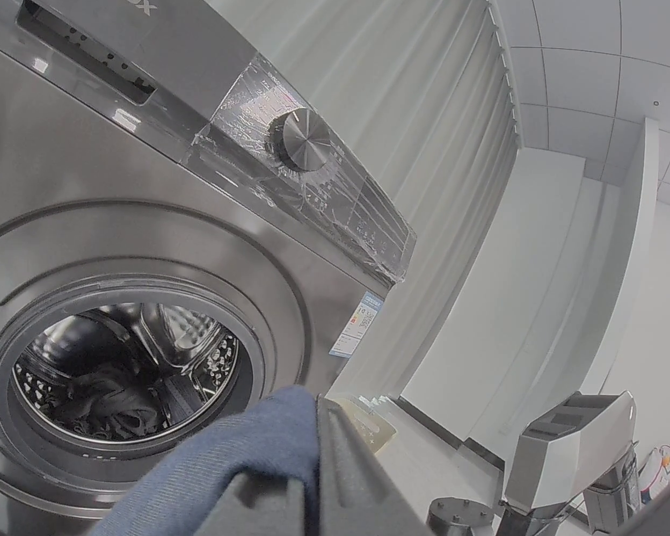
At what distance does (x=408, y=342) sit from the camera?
2.10 metres

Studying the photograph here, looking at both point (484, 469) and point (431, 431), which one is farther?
point (431, 431)

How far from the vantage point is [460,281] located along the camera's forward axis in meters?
2.44

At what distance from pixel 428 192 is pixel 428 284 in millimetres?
697

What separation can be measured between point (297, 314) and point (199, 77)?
27.1cm

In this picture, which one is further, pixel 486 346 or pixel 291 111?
pixel 486 346

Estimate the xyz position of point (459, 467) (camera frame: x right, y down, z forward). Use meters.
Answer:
(0.912, 1.418, 1.671)

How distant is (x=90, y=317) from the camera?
39.9 cm

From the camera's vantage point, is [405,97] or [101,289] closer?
[101,289]

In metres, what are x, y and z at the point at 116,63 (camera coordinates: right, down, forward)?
(-0.143, -0.137, 0.122)

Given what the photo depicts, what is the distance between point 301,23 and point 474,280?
243.5cm

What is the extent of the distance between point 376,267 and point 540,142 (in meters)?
3.03

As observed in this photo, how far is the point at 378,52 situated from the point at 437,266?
1424mm

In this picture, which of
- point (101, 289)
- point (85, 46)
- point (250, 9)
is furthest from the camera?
point (250, 9)

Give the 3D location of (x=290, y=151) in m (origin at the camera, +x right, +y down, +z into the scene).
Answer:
(-0.038, -0.102, 0.229)

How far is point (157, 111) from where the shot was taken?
0.16 meters

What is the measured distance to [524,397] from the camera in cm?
198.9

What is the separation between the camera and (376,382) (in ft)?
6.60

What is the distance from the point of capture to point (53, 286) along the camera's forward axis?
0.15m

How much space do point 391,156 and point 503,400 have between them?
2184mm

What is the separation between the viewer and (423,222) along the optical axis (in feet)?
5.10

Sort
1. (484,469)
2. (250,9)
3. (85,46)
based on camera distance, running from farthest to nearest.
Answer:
(484,469) > (250,9) > (85,46)

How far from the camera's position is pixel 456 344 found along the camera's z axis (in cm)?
236.7
